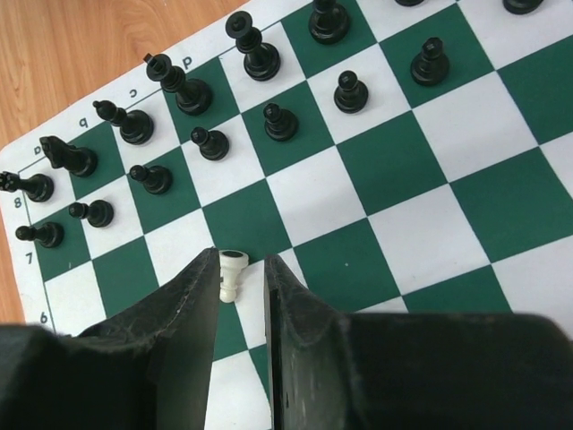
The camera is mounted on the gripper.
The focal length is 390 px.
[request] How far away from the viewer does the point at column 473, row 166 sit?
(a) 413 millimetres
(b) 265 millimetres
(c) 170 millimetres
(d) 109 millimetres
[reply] (c) 170 millimetres
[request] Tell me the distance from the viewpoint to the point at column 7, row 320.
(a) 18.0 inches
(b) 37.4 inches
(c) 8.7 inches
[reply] (c) 8.7 inches
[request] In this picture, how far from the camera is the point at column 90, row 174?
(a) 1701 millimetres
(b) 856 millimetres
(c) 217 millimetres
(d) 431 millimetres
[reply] (c) 217 millimetres
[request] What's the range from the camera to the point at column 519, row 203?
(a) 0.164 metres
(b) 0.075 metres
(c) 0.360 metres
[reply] (a) 0.164 metres
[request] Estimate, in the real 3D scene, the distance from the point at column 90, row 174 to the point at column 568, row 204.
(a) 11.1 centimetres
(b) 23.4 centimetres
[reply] (b) 23.4 centimetres
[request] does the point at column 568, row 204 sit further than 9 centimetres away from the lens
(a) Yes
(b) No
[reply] (a) Yes
